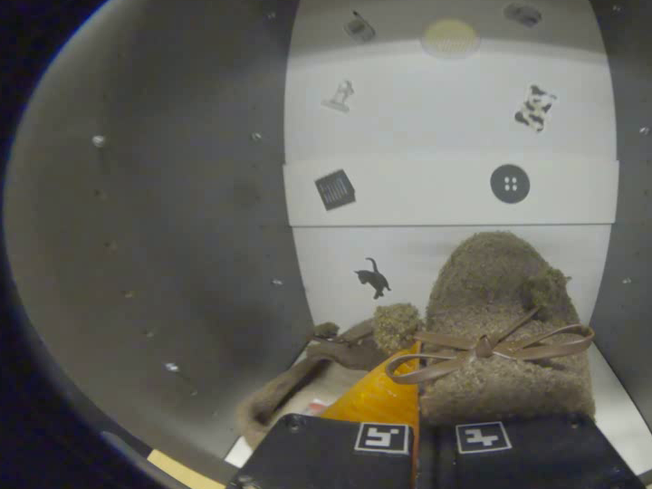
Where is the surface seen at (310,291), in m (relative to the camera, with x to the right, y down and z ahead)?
(-0.020, 0.060, 0.339)

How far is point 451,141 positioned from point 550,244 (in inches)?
5.55

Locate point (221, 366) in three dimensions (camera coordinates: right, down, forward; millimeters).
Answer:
(-97, 113, 221)

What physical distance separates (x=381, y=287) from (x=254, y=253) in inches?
5.26

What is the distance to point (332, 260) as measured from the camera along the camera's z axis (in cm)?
31.0

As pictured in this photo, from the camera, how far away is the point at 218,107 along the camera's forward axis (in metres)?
0.209

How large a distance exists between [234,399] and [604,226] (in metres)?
0.383

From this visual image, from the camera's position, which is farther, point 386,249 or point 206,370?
point 386,249

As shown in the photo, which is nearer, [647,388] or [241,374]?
[647,388]

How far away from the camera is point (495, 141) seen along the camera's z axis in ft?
0.652

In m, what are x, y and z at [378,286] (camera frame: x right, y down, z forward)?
(0.052, 0.050, 0.301)

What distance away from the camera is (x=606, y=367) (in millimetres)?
159

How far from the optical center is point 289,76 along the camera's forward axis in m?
0.260

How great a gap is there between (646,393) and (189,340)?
348 millimetres

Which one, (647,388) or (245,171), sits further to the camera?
(245,171)

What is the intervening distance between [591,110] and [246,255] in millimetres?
338

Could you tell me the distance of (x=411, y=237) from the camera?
10.63 inches

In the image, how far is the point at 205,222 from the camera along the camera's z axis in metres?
0.219

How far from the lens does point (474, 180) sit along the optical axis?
0.724 ft

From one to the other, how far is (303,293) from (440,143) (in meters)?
0.234

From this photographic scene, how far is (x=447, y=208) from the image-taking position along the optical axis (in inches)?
9.52
